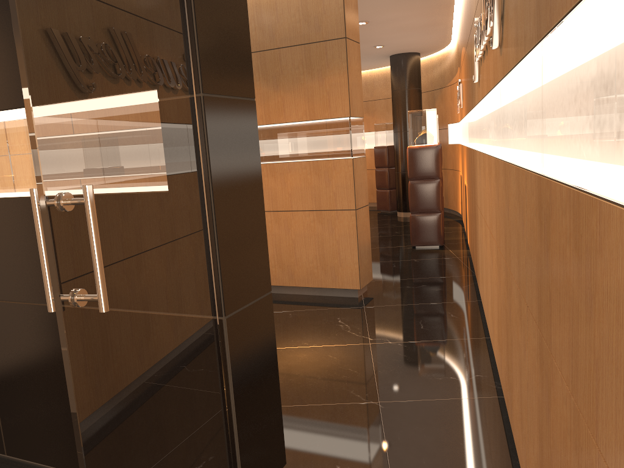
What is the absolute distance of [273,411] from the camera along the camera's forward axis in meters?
2.54

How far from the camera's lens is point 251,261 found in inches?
92.9

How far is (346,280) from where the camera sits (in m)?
5.62

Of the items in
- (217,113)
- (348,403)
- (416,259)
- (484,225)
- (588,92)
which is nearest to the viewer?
(588,92)

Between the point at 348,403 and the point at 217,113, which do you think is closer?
the point at 217,113

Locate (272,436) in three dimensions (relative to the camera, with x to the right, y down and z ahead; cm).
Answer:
(-19, 95, 253)

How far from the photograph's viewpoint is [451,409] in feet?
10.5

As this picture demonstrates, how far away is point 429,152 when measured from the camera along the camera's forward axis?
770 centimetres

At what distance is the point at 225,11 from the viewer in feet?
7.13

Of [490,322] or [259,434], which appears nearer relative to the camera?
[259,434]

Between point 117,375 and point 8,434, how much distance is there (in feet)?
6.17

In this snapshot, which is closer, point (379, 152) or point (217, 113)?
point (217, 113)

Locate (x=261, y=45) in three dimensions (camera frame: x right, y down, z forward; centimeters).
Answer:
(-52, -194, 555)

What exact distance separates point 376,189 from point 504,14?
10.0 m

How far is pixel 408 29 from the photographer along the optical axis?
8.54 m

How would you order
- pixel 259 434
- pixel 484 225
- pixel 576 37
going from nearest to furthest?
pixel 576 37 < pixel 259 434 < pixel 484 225

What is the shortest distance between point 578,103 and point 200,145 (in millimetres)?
1338

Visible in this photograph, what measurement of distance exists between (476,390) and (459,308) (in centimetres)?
173

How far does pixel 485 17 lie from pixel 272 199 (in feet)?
10.7

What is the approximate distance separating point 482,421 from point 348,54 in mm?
3614

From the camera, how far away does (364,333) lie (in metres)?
4.59

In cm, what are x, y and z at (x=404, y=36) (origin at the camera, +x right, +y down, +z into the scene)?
(157, -333, 912)

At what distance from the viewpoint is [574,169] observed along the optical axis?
1263mm
